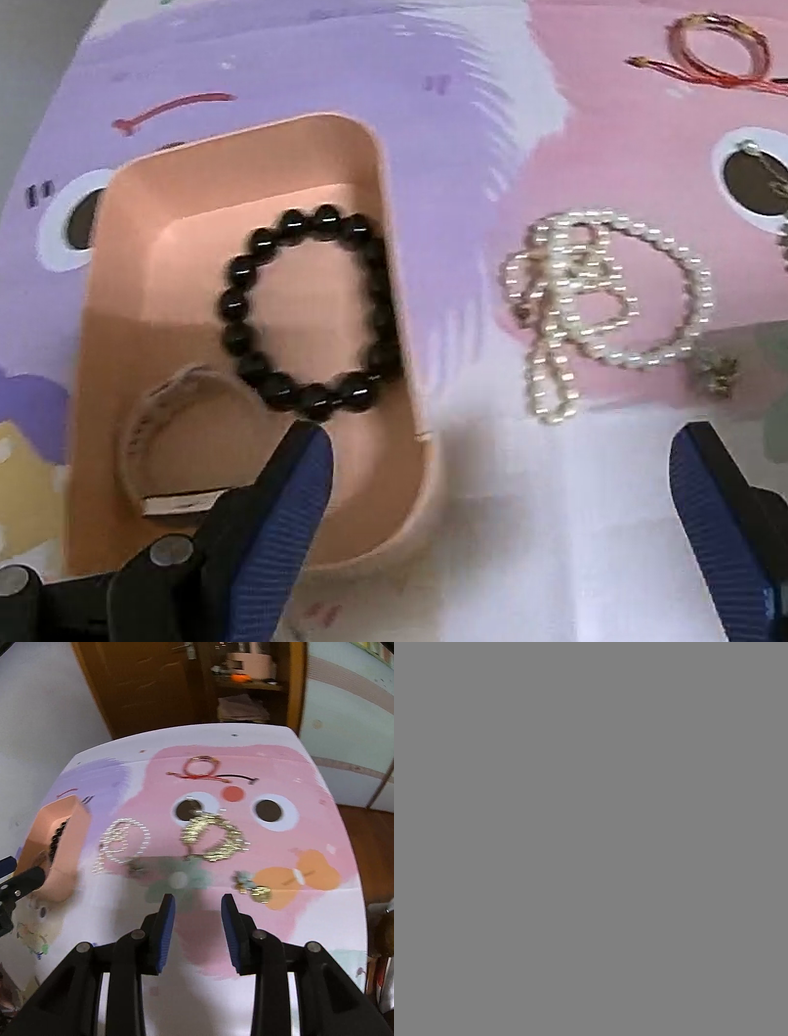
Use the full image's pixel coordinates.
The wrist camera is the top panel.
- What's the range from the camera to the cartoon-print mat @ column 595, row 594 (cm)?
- about 18.4 cm
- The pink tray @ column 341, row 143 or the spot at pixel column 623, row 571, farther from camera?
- the pink tray @ column 341, row 143
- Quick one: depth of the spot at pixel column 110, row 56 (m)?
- about 0.372 m
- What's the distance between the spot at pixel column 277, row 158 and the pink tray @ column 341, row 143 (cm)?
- about 3.1 cm
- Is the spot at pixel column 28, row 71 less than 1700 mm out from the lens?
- yep
